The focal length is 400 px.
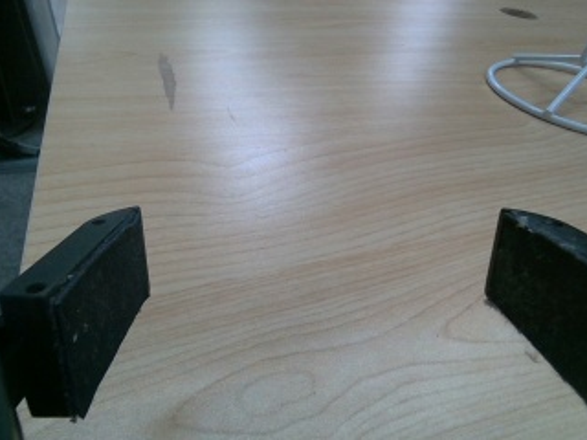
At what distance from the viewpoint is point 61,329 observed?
0.204 feet

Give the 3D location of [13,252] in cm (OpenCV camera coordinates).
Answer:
(-78.4, 9.0, 107.7)

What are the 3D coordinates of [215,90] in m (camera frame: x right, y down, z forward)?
(-0.054, -0.089, 0.270)

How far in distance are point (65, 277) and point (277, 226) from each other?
11.9 centimetres

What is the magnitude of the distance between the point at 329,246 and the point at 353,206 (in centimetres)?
3.2

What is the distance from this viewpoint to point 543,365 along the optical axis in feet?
0.471

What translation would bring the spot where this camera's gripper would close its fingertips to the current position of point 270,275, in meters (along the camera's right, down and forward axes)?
(-0.014, 0.015, 0.045)

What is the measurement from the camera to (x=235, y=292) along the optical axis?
0.151 meters

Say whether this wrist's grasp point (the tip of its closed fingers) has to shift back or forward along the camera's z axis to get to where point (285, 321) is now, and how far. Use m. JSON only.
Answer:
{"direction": "forward", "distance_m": 0.030}

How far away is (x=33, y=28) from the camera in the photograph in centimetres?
124.3

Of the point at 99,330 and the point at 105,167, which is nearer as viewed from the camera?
the point at 99,330

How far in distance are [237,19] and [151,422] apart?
37.4 cm

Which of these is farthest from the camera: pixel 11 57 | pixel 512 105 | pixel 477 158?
pixel 11 57

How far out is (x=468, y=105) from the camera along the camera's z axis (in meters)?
0.299

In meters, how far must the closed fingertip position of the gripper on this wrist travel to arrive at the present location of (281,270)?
0.051

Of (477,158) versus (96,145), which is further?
(477,158)

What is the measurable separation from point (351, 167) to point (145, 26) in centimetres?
24.9

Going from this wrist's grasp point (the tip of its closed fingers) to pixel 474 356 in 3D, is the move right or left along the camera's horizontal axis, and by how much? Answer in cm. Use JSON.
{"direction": "right", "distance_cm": 5.9}

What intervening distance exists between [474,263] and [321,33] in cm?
28.9

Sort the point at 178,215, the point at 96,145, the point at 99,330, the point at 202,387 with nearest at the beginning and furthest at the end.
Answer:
1. the point at 99,330
2. the point at 202,387
3. the point at 178,215
4. the point at 96,145

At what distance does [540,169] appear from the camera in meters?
0.244

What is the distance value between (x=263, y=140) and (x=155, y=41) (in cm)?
16.9

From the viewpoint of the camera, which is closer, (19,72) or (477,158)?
(477,158)

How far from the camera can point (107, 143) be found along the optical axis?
0.211 metres

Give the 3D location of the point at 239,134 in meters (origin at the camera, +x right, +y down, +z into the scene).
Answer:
(-0.032, -0.050, 0.232)

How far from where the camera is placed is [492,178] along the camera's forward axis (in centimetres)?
23.1

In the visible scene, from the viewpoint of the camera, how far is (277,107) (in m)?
0.263
